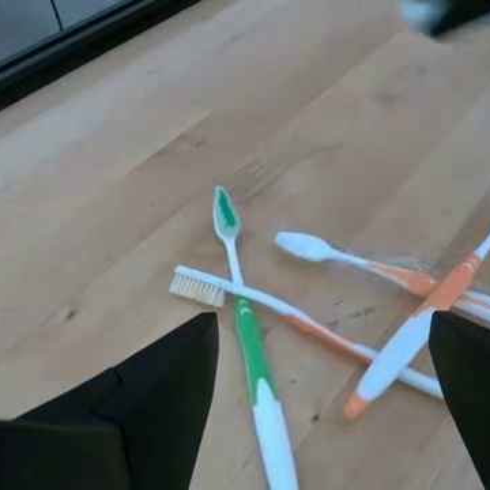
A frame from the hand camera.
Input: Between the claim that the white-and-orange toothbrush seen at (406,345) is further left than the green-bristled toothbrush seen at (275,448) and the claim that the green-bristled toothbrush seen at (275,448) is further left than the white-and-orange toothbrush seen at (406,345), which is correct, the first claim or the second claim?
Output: The second claim
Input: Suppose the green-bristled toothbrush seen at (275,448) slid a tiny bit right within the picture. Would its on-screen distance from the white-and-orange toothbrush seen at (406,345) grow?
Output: No
